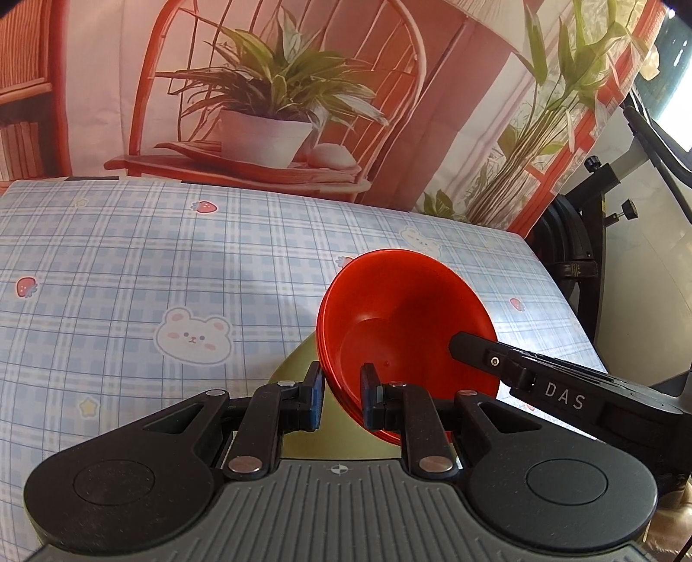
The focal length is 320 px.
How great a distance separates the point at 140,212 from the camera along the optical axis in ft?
0.96

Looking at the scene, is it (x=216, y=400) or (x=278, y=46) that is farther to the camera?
(x=278, y=46)

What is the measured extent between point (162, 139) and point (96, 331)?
30.4 cm

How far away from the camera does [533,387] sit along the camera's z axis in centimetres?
13.7

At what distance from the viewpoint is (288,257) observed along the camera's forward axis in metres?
0.32

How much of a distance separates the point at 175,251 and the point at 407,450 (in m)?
0.28

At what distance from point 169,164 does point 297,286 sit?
0.30 meters

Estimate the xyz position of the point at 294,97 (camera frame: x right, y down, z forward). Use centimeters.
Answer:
(-5.9, -25.6, 37.7)

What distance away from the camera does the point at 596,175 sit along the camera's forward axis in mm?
602

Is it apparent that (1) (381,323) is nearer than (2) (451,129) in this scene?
Yes

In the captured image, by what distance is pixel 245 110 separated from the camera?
1.221 ft

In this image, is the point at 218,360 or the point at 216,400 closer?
the point at 216,400

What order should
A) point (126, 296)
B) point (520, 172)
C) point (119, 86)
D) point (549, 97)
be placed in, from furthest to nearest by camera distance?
point (520, 172)
point (549, 97)
point (119, 86)
point (126, 296)

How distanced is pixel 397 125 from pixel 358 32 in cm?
16.7

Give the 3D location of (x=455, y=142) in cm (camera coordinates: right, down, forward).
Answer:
(20.2, -25.4, 49.7)

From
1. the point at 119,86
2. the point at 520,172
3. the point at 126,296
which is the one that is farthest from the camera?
the point at 520,172

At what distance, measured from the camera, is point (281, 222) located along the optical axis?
1.161ft

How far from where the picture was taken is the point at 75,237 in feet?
0.79

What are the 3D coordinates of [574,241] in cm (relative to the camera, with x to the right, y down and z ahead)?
(61.3, -12.4, 67.5)

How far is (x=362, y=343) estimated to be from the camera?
19.4cm

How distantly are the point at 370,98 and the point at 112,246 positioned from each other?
1.239 feet

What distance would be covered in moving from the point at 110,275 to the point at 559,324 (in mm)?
593

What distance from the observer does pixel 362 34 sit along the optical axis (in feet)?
1.03
